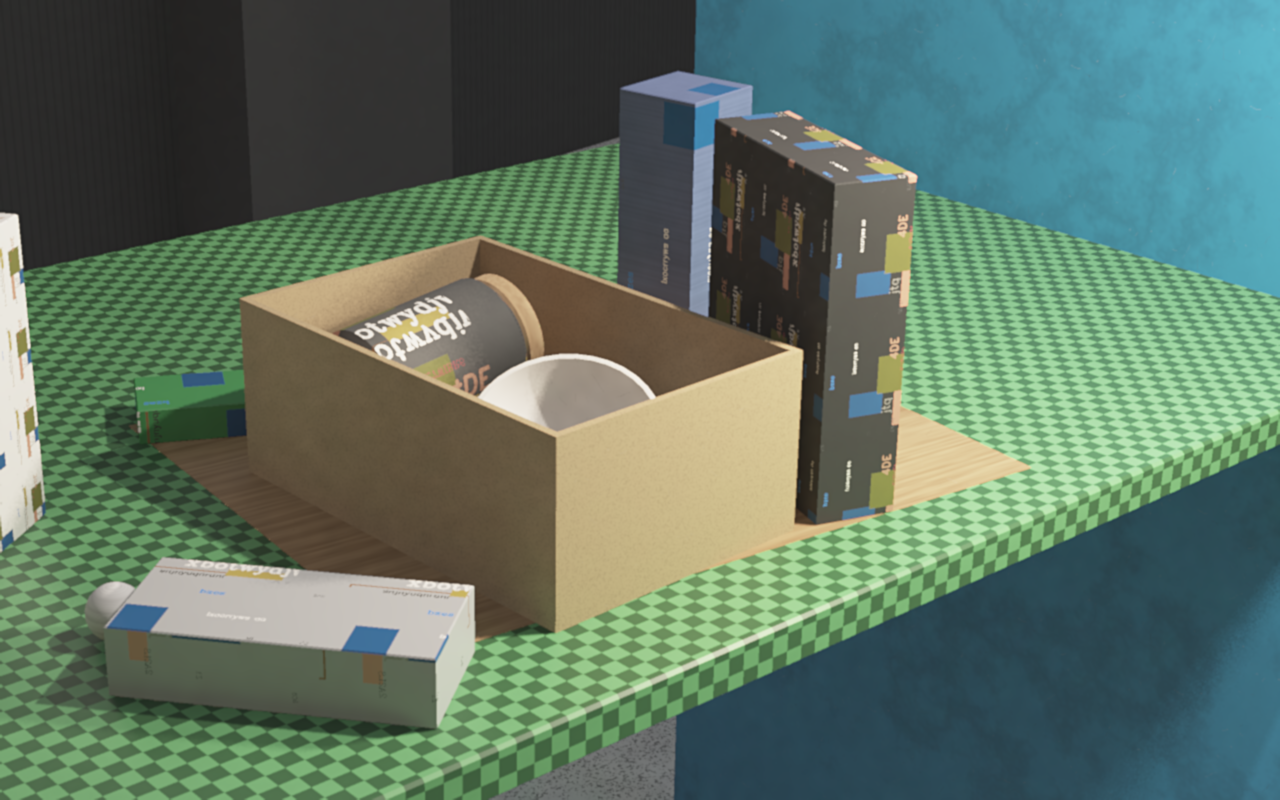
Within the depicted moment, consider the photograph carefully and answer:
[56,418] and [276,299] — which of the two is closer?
[276,299]

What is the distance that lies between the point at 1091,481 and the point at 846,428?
196 millimetres

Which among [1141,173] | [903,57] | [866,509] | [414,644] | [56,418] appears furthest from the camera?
[903,57]

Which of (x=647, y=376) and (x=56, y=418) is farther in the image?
(x=56, y=418)

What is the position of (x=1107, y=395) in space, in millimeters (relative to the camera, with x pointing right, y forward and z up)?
(341, 1548, 3)

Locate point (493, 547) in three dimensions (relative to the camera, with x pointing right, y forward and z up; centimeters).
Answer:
(-8.4, 121.9, -8.5)

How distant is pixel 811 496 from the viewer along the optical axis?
1.333 metres

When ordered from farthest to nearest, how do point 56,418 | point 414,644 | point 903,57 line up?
point 903,57
point 56,418
point 414,644

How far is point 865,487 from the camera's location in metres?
1.338

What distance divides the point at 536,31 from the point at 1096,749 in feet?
11.343

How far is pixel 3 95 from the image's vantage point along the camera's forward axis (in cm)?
402.3

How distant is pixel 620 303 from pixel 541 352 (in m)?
0.061

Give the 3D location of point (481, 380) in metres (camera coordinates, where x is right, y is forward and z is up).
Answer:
(-0.101, 1.353, 0.012)

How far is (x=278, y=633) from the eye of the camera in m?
1.104

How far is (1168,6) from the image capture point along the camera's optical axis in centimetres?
177.1

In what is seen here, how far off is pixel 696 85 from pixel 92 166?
9.480ft

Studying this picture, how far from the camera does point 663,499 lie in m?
1.229

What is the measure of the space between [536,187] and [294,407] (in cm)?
71.9

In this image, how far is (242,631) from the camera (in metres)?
1.105

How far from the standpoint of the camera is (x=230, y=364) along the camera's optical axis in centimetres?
157.2

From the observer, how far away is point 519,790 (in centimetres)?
265.6

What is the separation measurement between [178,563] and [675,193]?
1.767ft
